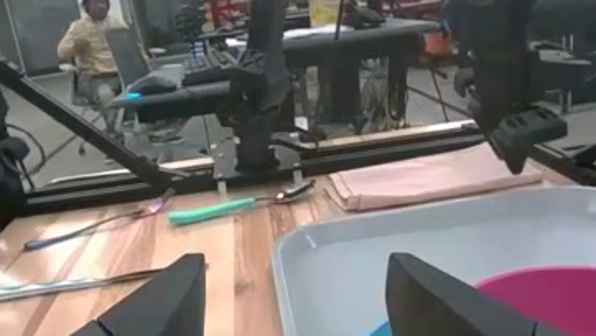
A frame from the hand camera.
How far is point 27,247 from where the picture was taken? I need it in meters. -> Around 0.637 meters.
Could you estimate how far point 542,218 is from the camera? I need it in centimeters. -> Around 55.8 centimeters.
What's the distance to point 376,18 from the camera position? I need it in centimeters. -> Around 145.2 centimeters.
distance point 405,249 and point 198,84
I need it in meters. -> Around 0.913 meters.
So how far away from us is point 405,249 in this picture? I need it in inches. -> Around 20.7 inches.
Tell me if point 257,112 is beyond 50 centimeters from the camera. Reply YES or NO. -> YES.
